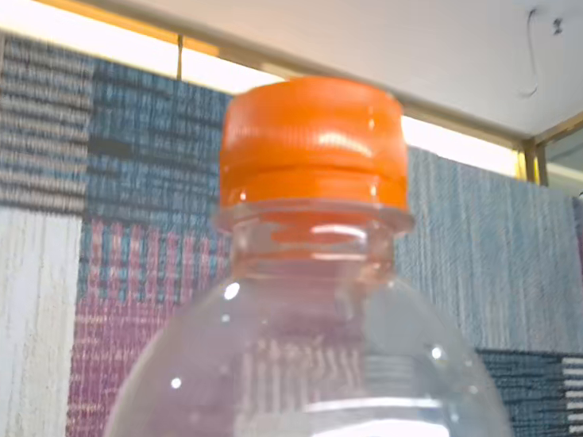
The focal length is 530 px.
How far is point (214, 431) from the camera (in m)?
0.078
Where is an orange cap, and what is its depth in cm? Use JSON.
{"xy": [310, 132], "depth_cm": 9.2}
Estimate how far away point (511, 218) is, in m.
0.690
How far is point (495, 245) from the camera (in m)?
0.665
